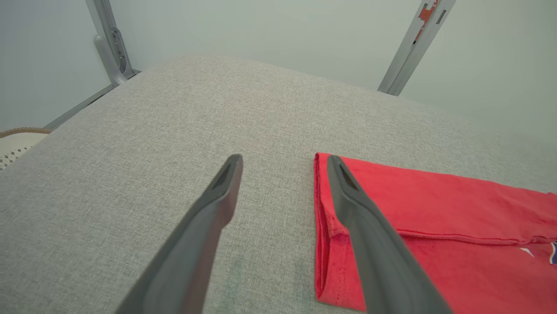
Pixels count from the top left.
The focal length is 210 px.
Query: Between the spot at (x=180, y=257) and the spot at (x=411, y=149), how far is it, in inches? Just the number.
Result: 12.0
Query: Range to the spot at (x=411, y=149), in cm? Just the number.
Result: 28.1
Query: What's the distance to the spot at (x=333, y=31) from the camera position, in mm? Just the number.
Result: 622
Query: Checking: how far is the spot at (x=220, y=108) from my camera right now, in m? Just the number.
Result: 0.289
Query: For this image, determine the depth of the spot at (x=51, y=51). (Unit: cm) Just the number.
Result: 53.7
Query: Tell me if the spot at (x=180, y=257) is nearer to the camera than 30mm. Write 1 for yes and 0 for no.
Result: 0
